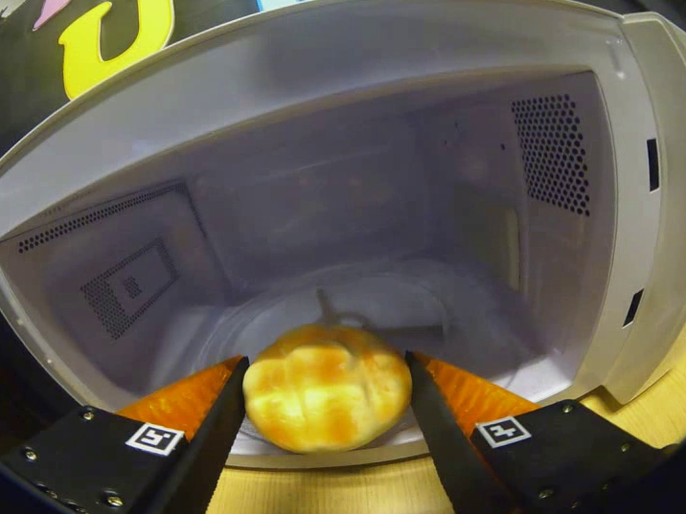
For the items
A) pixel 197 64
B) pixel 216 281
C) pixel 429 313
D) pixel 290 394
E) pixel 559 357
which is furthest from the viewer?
pixel 216 281

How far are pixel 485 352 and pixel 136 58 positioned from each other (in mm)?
627

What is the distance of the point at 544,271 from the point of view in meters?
0.148

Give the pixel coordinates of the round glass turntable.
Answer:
[375, 311]

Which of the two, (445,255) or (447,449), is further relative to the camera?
(445,255)

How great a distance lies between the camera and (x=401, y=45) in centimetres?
6.5

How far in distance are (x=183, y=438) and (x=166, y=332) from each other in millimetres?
184

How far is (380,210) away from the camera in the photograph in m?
0.310

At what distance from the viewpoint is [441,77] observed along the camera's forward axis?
70mm

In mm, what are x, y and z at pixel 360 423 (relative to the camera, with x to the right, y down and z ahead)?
(8, 74, 105)

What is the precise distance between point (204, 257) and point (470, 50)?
31.5 centimetres

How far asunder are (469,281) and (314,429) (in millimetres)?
193

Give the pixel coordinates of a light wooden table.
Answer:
[317,512]

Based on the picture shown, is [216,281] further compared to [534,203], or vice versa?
[216,281]

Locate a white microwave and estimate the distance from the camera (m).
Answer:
(375, 41), 0.064 m

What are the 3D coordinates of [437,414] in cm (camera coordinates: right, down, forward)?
(3.4, 6.5, 9.6)

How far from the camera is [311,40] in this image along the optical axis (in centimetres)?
6.3

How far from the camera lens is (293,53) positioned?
6.5 centimetres

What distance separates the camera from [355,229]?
317 millimetres

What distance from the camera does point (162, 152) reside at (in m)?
0.074
